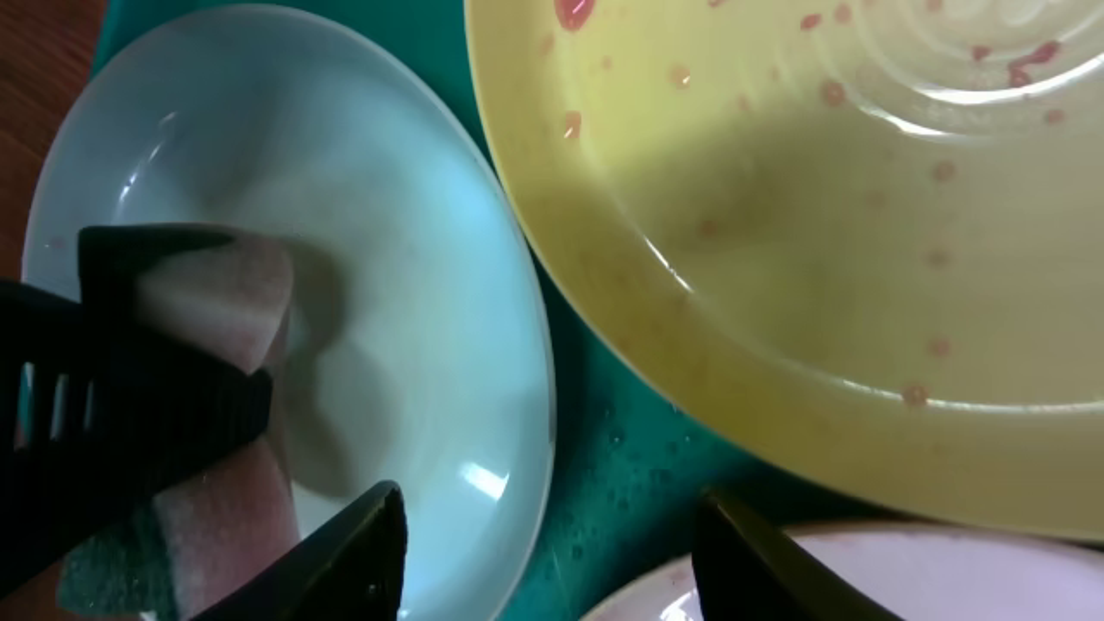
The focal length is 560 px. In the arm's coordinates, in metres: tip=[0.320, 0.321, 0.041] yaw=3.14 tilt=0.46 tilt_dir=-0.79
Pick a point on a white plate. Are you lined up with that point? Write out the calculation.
White plate: pixel (254, 123)
Spot straight below the gripper: (609, 429)
Offset right in the image ≈ -0.110 m
Offset up in the image ≈ 0.082 m
Image right, in the arm's axes = (cos(yaw), sin(yaw)) = (cos(3.14), sin(3.14)) = (-1.000, 0.002)
Image up, in the arm's axes = (-sin(yaw), cos(yaw)) = (-0.002, -1.000)
Move = offset right × image right + offset up × image up = -0.110 × (-1.000, 0.002) + 0.082 × (-0.002, -1.000) = (0.110, -0.082) m
New position = tip + move = (0.320, 0.321) + (0.110, -0.082) = (0.430, 0.239) m
Distance to move = √(0.110² + (-0.082)²) = 0.137 m
Lined up (within 0.02 m)? 0.137 ≥ 0.02, so no
